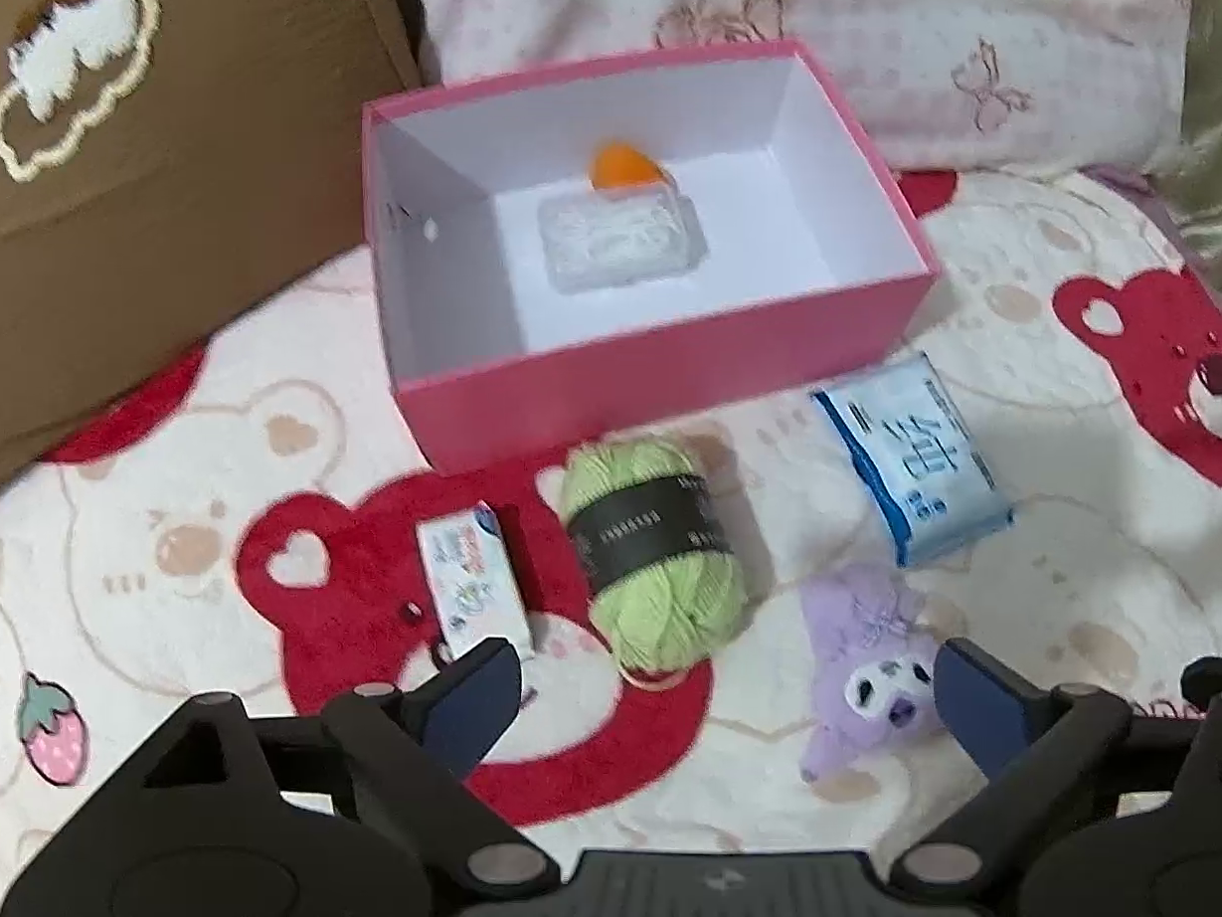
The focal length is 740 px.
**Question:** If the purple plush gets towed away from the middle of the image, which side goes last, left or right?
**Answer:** Left

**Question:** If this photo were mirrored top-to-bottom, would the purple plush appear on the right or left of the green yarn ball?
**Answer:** Right

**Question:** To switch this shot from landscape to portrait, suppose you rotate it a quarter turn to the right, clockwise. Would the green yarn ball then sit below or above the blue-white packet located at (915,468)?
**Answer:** Above

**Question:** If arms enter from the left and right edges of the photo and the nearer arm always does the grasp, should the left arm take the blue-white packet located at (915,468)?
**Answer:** No

